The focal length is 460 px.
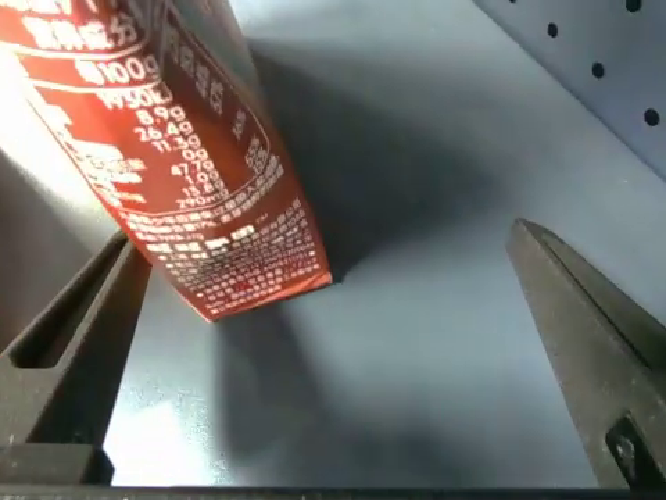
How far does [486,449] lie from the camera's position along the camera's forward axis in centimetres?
12.8

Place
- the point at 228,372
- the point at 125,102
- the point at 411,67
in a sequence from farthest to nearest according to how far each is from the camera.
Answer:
the point at 411,67 → the point at 228,372 → the point at 125,102

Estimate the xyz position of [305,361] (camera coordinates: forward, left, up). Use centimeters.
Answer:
(14.1, 0.9, -3.5)

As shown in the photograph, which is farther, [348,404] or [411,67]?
[411,67]

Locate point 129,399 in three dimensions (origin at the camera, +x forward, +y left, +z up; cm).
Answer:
(13.8, 6.4, -4.7)

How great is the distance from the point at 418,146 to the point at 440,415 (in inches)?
3.82

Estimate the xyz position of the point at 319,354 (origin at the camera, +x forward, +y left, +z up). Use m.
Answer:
(0.142, 0.005, -0.033)

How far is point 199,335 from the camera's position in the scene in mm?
146

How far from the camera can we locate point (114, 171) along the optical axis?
0.08 m

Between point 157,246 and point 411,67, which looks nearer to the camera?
point 157,246

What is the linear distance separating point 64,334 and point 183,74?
2.17 inches

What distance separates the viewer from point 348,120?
0.19 metres

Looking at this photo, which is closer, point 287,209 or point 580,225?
point 287,209

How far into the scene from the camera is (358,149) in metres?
0.18

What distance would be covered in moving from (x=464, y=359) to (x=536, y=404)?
0.072ft

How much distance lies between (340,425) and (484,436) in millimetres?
40

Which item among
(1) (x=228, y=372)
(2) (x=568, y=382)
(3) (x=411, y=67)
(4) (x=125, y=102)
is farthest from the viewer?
(3) (x=411, y=67)

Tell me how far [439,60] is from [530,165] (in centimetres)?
6.3

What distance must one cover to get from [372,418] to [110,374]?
75mm

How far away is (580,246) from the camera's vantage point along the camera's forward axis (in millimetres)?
155

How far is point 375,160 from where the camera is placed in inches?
6.90

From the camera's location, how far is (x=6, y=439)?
0.204 ft

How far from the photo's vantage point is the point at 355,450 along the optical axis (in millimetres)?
129
